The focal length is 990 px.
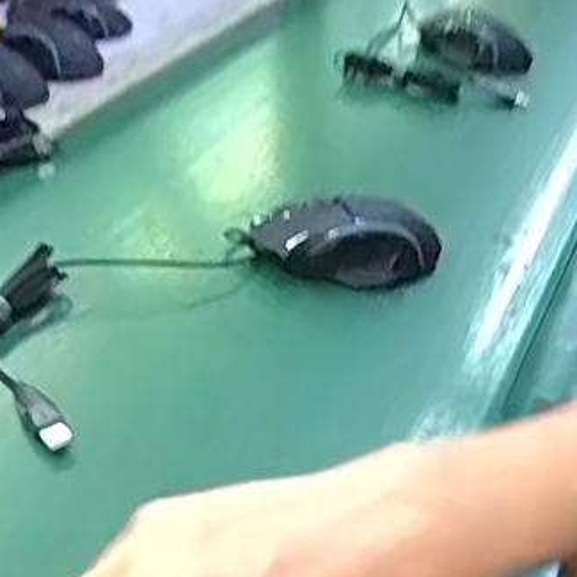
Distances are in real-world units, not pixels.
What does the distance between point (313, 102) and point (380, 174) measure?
0.10m

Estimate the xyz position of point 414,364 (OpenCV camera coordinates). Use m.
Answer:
(0.082, 0.050, 0.648)

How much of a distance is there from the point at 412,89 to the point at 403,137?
0.05 metres

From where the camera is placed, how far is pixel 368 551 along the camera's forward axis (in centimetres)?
29.2

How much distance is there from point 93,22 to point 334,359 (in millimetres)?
445

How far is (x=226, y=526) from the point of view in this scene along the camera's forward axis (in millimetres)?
293

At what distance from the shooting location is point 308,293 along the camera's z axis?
62.2cm

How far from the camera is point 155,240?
1183 millimetres

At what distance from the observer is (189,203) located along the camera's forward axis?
114.2 centimetres

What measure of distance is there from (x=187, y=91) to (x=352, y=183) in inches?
8.00

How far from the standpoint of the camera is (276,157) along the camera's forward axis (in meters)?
1.05

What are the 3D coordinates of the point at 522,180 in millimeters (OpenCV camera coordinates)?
(215, -99, 921)

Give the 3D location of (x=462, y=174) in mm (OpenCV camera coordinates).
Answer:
(163, -106, 941)

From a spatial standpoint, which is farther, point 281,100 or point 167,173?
point 167,173

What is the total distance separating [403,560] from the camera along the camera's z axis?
295 mm

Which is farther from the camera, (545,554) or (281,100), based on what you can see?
(281,100)

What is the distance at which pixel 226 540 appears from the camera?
28.9cm

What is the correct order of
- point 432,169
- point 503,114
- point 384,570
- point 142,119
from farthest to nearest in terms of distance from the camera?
point 142,119, point 432,169, point 503,114, point 384,570

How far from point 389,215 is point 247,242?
0.09 meters

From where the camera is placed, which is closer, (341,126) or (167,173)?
(341,126)

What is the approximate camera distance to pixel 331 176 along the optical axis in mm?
1024

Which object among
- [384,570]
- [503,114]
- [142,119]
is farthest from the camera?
[142,119]

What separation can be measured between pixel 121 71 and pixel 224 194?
267 mm
